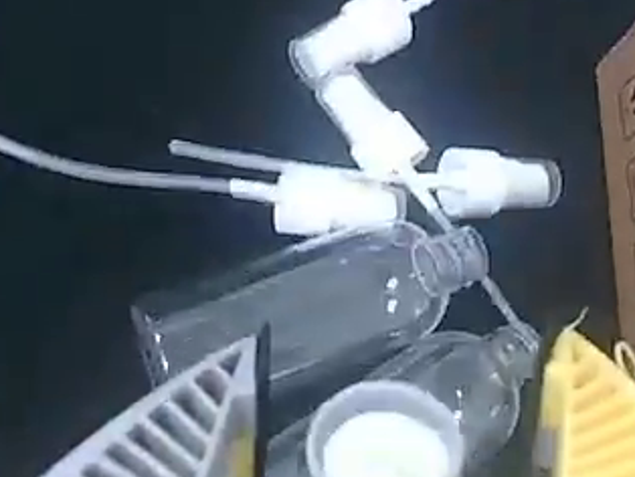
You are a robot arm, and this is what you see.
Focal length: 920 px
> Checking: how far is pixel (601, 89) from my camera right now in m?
Roughly 0.363 m.
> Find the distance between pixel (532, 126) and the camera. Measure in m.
0.354 m or so.
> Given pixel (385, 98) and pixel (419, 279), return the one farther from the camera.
Pixel (385, 98) sits farther back.
